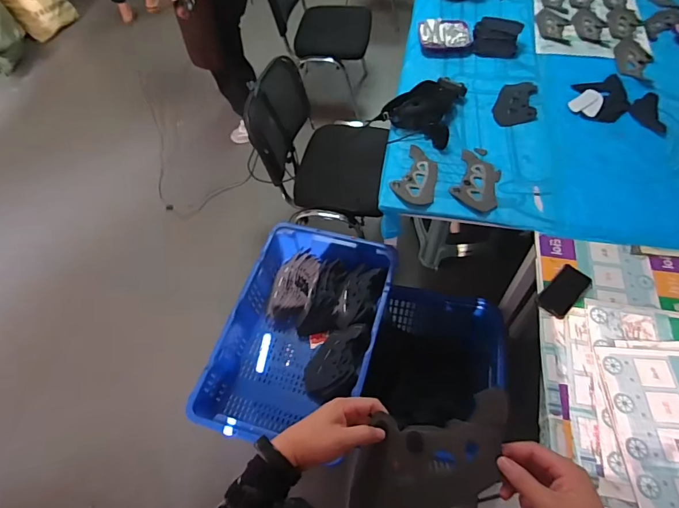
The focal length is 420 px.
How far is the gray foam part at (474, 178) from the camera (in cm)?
119.6
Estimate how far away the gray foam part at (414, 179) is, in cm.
120.3
